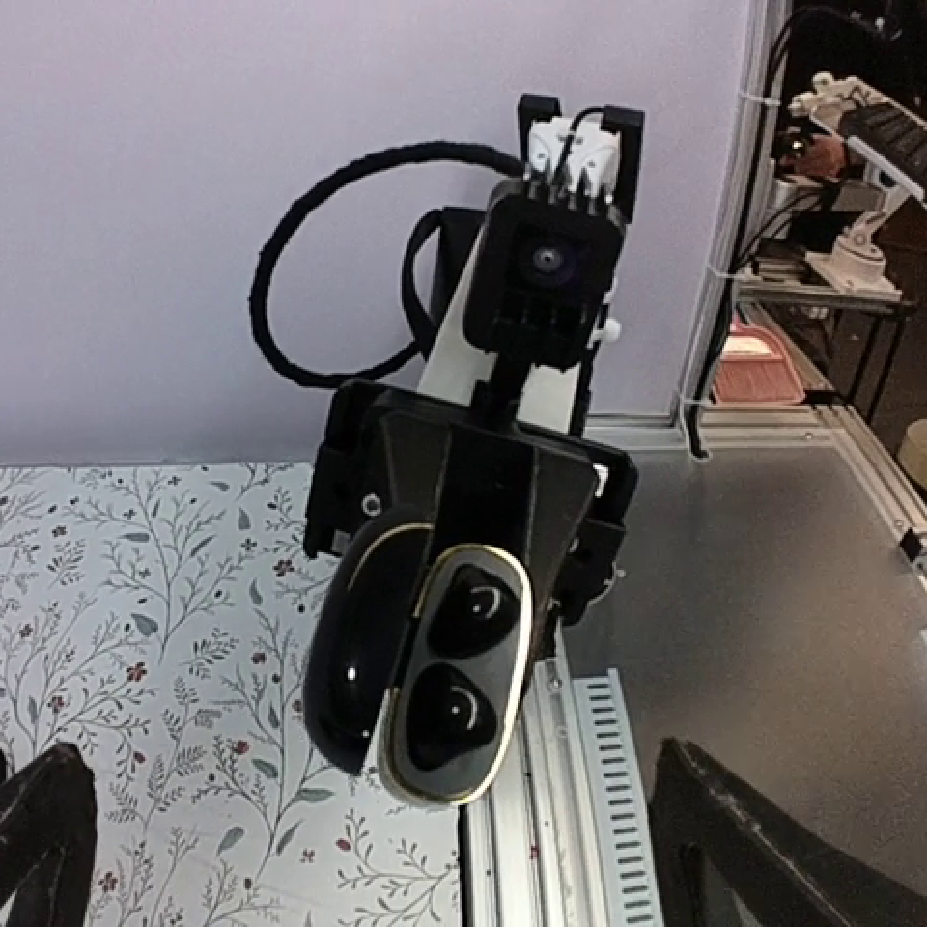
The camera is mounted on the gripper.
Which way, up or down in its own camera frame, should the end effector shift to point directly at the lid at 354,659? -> up
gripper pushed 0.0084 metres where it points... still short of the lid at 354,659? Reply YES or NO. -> YES
